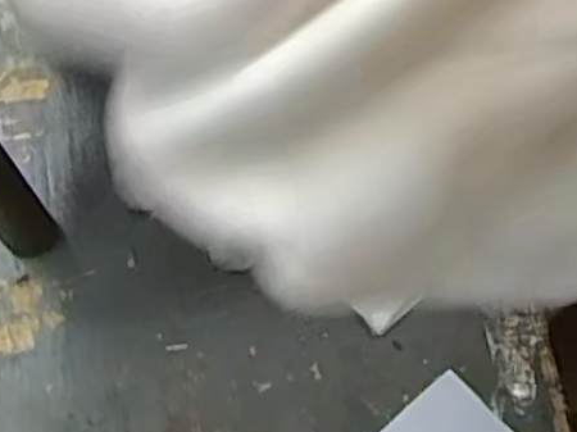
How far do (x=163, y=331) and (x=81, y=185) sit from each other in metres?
0.080

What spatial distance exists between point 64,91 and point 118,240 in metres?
0.084

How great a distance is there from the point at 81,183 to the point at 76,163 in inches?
0.42

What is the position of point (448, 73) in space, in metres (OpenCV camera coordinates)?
(0.015, -0.013, 0.081)

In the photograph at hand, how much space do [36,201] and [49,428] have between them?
3.99 inches

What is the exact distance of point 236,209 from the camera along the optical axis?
0.094m

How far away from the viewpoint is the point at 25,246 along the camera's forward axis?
0.377 metres

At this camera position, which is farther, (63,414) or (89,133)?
(89,133)

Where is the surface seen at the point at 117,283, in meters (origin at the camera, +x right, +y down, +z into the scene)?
(-0.074, 0.029, 0.371)

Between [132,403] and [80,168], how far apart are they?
0.112m

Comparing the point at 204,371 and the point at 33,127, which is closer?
the point at 204,371

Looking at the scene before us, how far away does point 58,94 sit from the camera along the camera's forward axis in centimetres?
41.1

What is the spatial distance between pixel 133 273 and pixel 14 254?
0.054 meters

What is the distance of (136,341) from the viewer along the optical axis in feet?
1.191

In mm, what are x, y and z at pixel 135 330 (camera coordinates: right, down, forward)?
(-65, 49, 365)

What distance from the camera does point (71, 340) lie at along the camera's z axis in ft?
1.190

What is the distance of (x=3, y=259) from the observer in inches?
14.88

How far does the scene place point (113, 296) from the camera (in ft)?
1.212

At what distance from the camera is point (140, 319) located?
366mm

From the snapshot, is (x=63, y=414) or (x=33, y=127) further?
(x=33, y=127)

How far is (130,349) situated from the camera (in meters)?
0.362
